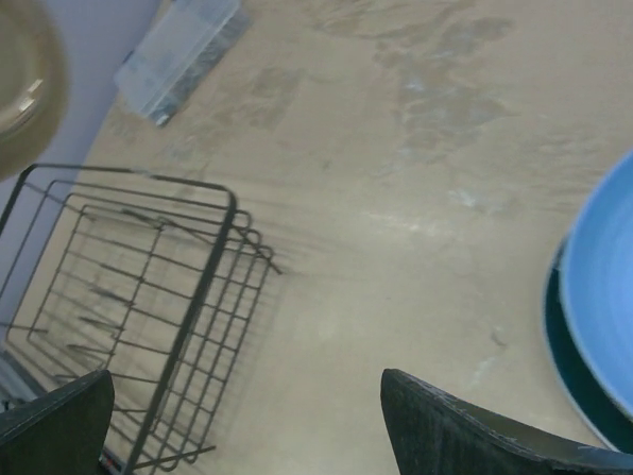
Should a planner that only sees the right half of the picture be able to grasp the light blue plate @ (628, 252)?
=> yes
If the robot turns its camera a little to the right, does the light blue plate @ (628, 252) move toward the middle of the view?
=> yes
